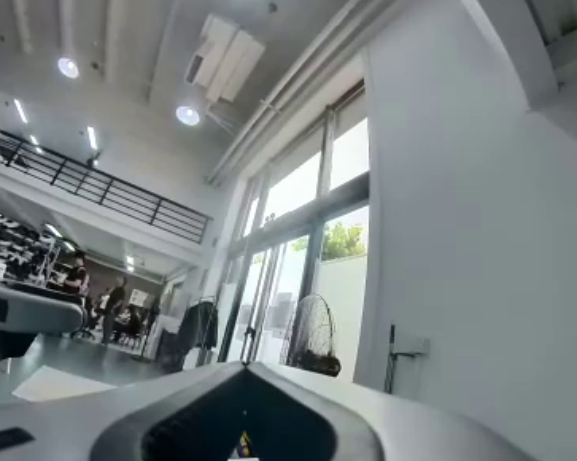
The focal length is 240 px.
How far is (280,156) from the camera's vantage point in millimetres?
5284

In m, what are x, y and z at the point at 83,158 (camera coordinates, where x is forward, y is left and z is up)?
(4.964, 5.449, 2.094)

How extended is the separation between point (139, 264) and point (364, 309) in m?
6.21

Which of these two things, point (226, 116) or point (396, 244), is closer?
point (396, 244)

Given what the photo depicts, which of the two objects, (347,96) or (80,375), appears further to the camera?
(347,96)

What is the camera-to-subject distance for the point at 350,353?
6.066 feet

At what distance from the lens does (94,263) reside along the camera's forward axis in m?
4.96

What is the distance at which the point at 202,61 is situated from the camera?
3579 mm

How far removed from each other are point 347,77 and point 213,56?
8.493ft

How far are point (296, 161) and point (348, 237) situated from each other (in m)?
2.52

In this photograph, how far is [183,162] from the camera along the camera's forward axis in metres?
6.40

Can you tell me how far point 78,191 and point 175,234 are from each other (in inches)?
114.29

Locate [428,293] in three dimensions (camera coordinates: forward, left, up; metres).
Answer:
(1.196, -0.756, -0.322)

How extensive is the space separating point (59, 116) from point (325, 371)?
8.23 meters

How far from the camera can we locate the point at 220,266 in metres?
5.22

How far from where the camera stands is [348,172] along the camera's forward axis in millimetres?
2977

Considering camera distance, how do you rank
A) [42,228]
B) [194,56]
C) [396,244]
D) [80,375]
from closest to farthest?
[396,244] → [80,375] → [194,56] → [42,228]

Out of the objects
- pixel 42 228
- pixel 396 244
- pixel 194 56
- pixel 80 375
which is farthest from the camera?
pixel 42 228

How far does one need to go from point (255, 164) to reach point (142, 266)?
4092mm

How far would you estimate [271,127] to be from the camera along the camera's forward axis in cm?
498.0

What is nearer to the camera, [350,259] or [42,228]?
[350,259]

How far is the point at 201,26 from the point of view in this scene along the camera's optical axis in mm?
3800

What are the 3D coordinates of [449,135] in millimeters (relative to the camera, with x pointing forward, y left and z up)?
(1442, -1076, 629)
